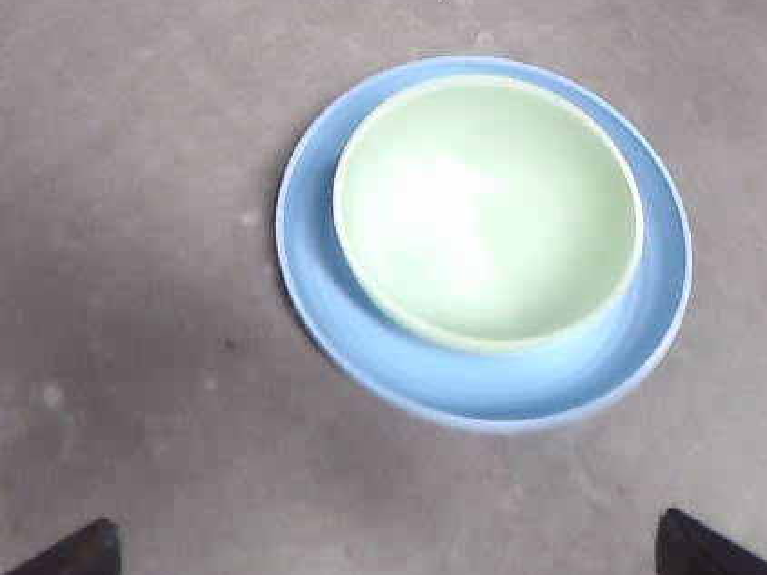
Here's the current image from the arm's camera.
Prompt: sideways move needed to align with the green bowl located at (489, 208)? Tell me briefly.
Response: 0.049 metres to the right.

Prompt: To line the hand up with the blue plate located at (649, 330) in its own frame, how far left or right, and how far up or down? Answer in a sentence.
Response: It's 0.121 metres to the right and 0.061 metres down in the gripper's frame.

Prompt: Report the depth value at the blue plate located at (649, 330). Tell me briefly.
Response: Close to 0.390 metres.

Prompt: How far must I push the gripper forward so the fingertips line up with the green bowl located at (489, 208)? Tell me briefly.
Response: 0.314 metres in the pointing direction.

